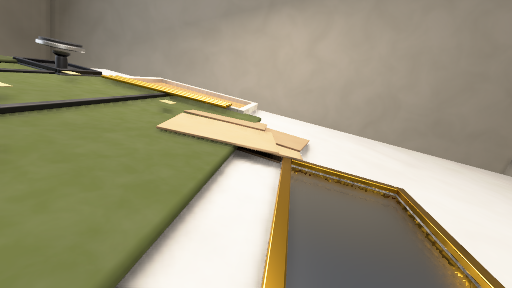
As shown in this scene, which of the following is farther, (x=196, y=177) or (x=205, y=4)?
(x=205, y=4)

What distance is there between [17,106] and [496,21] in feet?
12.289

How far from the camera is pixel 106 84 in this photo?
3.891 ft

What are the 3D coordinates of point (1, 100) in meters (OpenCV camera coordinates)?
(-0.676, -0.116, 0.632)

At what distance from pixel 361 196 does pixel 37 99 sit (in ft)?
3.261

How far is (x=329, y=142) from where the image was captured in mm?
1308

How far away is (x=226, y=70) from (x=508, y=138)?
3.337m

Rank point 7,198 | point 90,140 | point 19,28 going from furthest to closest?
1. point 19,28
2. point 90,140
3. point 7,198

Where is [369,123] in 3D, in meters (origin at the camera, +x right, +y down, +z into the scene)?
(1.368, -0.247, 2.865)

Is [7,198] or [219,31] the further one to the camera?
[219,31]

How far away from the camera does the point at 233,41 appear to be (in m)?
2.875

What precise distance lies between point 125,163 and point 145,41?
10.258 ft

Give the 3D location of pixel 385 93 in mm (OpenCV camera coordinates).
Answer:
(1502, -586, 2757)

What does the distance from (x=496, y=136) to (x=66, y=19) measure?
5.461 meters

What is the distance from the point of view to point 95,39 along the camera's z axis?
3136 millimetres

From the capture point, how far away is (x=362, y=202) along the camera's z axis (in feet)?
2.090

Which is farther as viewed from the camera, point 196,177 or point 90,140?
point 90,140

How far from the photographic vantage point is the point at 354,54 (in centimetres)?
270.8

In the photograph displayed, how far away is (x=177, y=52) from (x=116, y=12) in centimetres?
92.0

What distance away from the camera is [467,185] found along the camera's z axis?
3.683 ft

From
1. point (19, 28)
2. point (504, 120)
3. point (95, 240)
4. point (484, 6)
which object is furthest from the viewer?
point (19, 28)

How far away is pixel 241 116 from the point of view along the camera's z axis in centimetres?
123.6

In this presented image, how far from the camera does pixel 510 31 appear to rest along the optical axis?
2435mm
